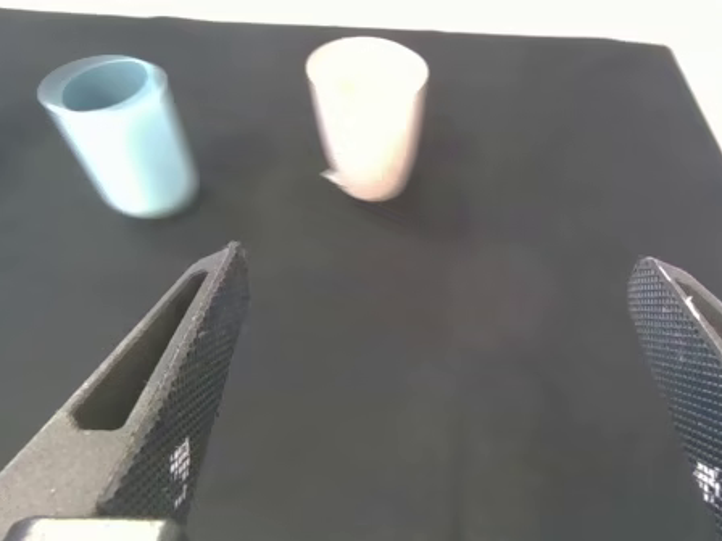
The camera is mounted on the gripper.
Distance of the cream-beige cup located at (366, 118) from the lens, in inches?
14.3 inches
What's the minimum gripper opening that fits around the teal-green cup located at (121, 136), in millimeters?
78 millimeters
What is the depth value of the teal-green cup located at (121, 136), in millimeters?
350 millimeters
